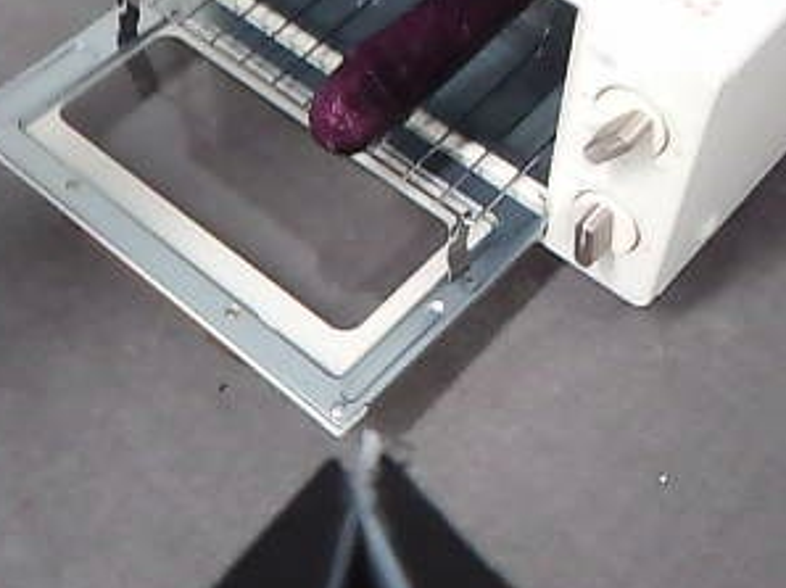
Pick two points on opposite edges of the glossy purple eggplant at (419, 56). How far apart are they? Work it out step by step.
True size ≈ 4.1 cm
Endpoints: (390, 24), (444, 85)
Size in the image = sqrt((444 - 390)^2 + (85 - 24)^2) = 81 px
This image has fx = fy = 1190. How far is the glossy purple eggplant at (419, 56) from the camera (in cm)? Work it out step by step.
Distance = focal length * true size / size in the image = 1190 * 4.1 / 81 = 60.2 cm
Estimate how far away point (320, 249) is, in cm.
65.9
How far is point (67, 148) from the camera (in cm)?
64.4
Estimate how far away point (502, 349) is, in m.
0.622
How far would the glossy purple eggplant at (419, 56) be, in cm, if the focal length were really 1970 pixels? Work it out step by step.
Distance = focal length * true size / size in the image = 1970 * 4.1 / 81 = 99.7 cm
